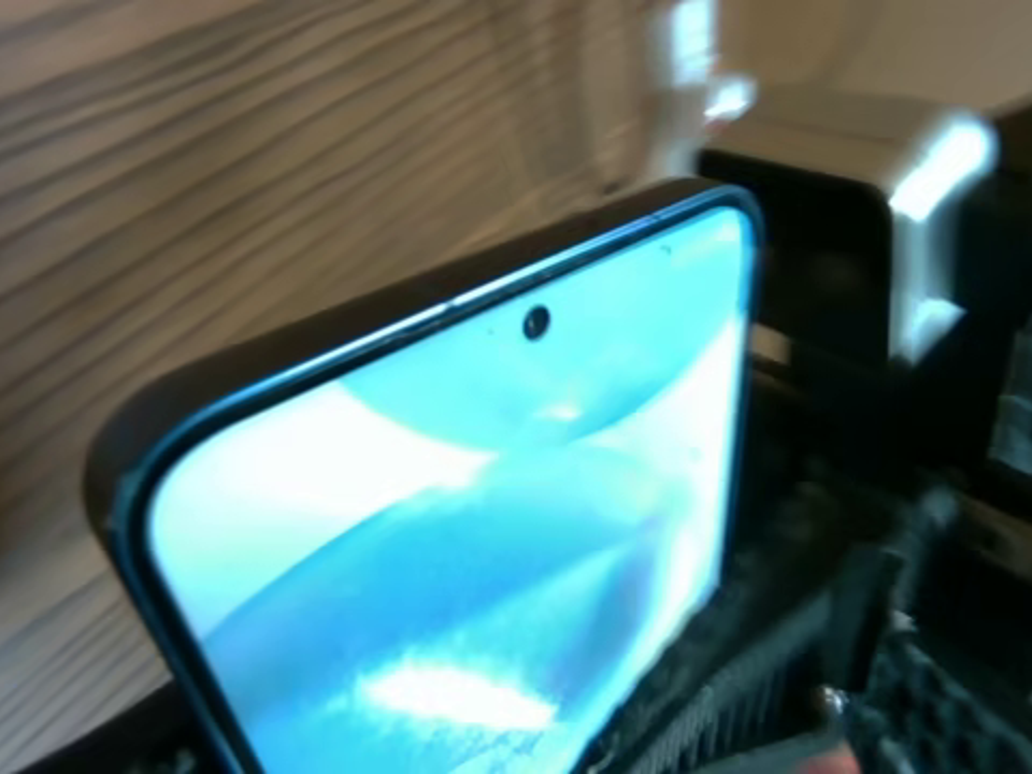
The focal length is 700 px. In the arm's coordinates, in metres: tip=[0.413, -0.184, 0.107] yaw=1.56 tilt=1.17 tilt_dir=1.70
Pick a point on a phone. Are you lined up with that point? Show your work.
Phone: at (375, 581)
Where the gripper would land if lowered vertically: (17, 475)
Gap right in the picture ≈ -0.027 m (as if seen from straight overhead; perspective puts the point's pixel right of the landing spot)
Gap up in the picture ≈ 0.024 m (as if seen from straight overhead; perspective puts the point's pixel below the landing spot)
Picture right, in the arm's axes = (cos(yaw), sin(yaw)) = (cos(1.56), sin(1.56)) = (0.011, 1.000)
Picture up, in the arm's axes = (-sin(yaw), cos(yaw)) = (-1.000, 0.011)
Move = gap right × picture right + gap up × picture up = -0.027 × (0.011, 1.000) + 0.024 × (-1.000, 0.011) = (-0.024, -0.027) m
Target = tip + move = (0.413, -0.184) + (-0.024, -0.027) = (0.389, -0.211) m
Distance to move = √((-0.024)² + (-0.027)²) = 0.036 m
Lined up (within 0.02 m)? 0.036 ≥ 0.02, so no
